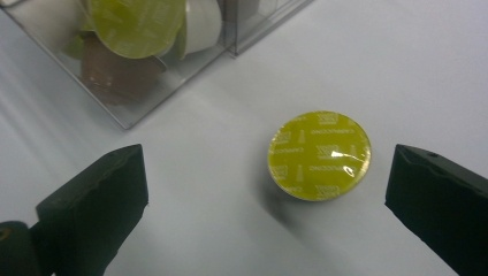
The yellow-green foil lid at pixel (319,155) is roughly 2.0 in across.
